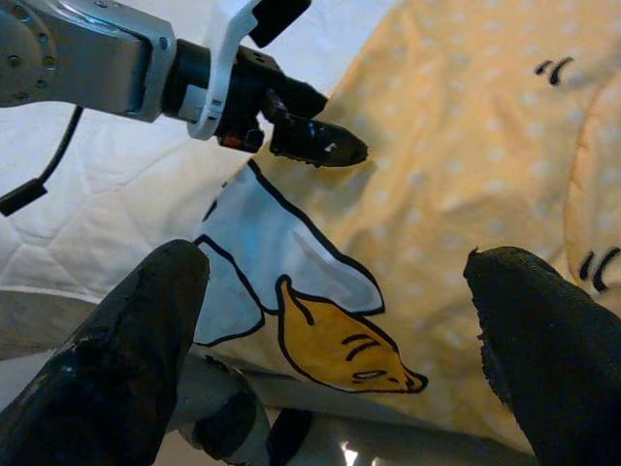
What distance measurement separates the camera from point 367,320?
30.3 cm

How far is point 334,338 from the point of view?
0.332m

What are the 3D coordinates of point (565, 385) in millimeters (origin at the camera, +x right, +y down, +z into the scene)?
(43, 26, 66)

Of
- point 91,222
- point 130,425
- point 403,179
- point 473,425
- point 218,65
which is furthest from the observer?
point 91,222

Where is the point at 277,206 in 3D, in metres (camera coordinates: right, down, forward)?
(-0.025, -0.019, 0.310)

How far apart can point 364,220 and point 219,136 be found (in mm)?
110

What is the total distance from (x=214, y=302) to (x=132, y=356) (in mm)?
295

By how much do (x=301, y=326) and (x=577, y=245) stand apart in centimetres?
20.7

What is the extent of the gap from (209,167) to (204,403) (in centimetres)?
26.3

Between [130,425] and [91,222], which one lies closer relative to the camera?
[130,425]

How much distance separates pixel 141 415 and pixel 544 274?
3.17 inches

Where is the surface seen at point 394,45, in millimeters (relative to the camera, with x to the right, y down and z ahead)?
(70, -152, 321)

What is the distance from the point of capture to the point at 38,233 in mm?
425

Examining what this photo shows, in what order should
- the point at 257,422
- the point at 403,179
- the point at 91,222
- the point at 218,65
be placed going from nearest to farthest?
1. the point at 218,65
2. the point at 403,179
3. the point at 91,222
4. the point at 257,422

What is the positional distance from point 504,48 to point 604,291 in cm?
17.8

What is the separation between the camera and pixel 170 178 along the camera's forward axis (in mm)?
370

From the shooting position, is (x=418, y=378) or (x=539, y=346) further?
(x=418, y=378)

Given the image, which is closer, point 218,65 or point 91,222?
point 218,65

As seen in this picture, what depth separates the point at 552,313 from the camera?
7.1 centimetres

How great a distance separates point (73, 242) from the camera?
0.407 metres

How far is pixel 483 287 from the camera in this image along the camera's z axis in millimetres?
93

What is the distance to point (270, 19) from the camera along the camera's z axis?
0.226 m

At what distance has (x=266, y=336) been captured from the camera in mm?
349
